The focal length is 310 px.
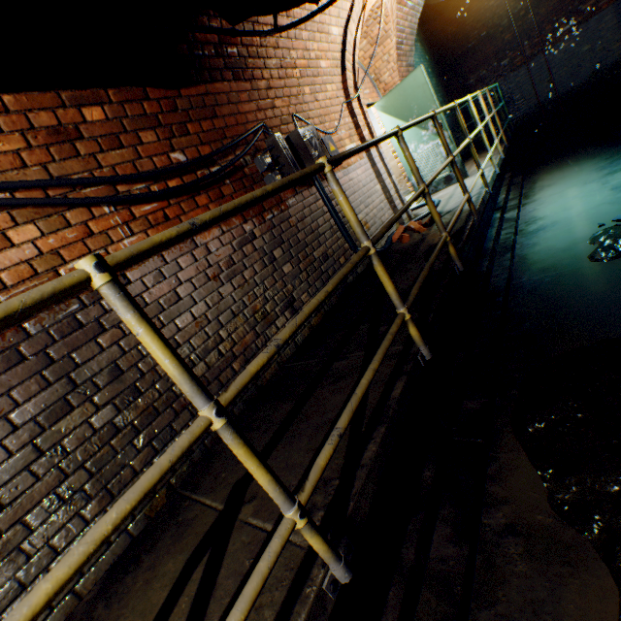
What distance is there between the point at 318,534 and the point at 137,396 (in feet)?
5.02

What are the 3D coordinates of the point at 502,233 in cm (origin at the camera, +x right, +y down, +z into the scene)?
(312, -126, 506)

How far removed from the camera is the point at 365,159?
198 inches

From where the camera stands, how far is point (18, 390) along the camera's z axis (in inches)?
64.9

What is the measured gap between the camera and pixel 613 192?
14.7 ft

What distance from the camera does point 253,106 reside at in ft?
10.7

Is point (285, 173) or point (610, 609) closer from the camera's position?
point (610, 609)

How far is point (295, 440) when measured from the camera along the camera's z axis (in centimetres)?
184

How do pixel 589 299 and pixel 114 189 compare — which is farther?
pixel 589 299

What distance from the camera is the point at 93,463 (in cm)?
181

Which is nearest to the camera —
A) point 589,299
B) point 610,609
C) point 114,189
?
point 610,609

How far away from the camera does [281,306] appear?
10.2 ft

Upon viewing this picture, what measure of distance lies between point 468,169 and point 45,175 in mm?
7437

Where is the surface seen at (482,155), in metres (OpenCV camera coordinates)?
(4.08, -3.67, 7.36)

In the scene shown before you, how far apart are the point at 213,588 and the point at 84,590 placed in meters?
0.97

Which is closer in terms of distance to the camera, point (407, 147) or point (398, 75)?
point (407, 147)

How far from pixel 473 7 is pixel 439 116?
289 inches

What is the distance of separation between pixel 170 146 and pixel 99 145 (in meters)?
0.54

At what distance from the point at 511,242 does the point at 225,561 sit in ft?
16.9

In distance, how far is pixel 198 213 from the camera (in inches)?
104

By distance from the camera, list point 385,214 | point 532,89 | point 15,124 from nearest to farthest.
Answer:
point 15,124 < point 385,214 < point 532,89

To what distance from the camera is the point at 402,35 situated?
6.39 m

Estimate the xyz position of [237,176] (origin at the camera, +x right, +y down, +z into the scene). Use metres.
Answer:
(-0.71, -1.30, 3.01)
